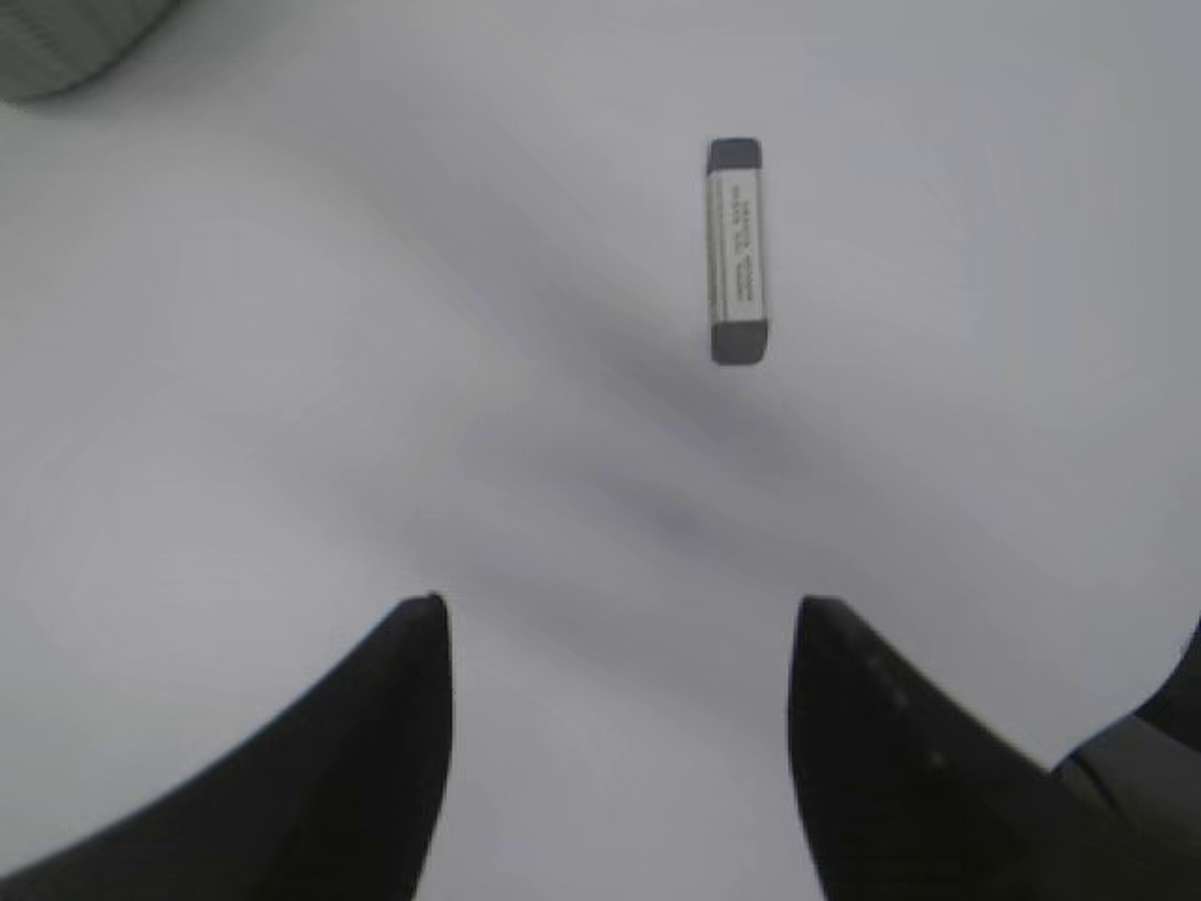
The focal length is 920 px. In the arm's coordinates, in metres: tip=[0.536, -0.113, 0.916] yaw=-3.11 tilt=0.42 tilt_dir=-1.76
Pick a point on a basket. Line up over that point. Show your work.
Basket: at (76, 29)
Going straight down, the gripper lands at: (563, 559)
Gap right in the image: about -0.122 m
Gap up in the image: about 0.134 m
Image right, in the arm's axes = (cos(yaw), sin(yaw)) = (cos(-3.11), sin(-3.11)) = (-1.000, -0.032)
Image up, in the arm's axes = (-sin(yaw), cos(yaw)) = (0.032, -1.000)
Move = gap right * image right + gap up * image up = -0.122 * (-1.000, -0.032) + 0.134 * (0.032, -1.000) = (0.126, -0.130) m
Goal = tip + move = (0.536, -0.113) + (0.126, -0.130) = (0.662, -0.243) m
Distance to move = sqrt(0.126^2 + (-0.130)^2) = 0.181 m
Lined up before the move (within 0.02 m)? 0.181 >= 0.02, so no
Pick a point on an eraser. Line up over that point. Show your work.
Eraser: at (736, 250)
Going straight down, the gripper lands at: (563, 559)
Gap right in the image: about 0.050 m
Gap up in the image: about 0.090 m
Image right, in the arm's axes = (cos(yaw), sin(yaw)) = (cos(-3.11), sin(-3.11)) = (-1.000, -0.032)
Image up, in the arm's axes = (-sin(yaw), cos(yaw)) = (0.032, -1.000)
Move = gap right * image right + gap up * image up = 0.050 * (-1.000, -0.032) + 0.090 * (0.032, -1.000) = (-0.047, -0.092) m
Goal = tip + move = (0.536, -0.113) + (-0.047, -0.092) = (0.489, -0.205) m
Distance to move = sqrt((-0.047)^2 + (-0.092)^2) = 0.103 m
Lined up before the move (within 0.02 m)? 0.103 >= 0.02, so no
